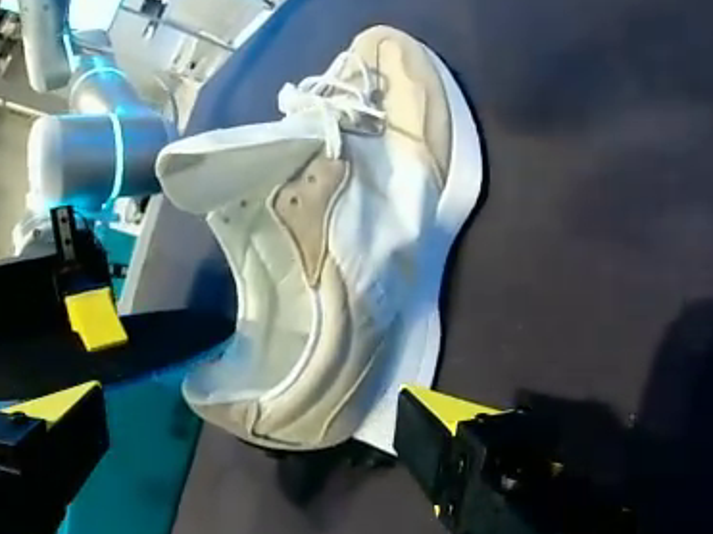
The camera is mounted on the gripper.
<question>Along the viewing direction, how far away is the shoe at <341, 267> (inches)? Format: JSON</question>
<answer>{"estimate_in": 7.2}</answer>
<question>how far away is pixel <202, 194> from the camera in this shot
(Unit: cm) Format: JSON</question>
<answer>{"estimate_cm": 19.2}</answer>
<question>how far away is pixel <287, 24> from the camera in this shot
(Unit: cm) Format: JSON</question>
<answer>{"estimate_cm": 57.2}</answer>
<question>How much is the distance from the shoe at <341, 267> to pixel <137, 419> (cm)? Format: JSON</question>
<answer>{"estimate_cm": 34.6}</answer>
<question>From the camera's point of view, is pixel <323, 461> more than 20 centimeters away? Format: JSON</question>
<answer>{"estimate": true}</answer>
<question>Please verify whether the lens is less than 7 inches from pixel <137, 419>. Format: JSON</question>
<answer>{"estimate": false}</answer>
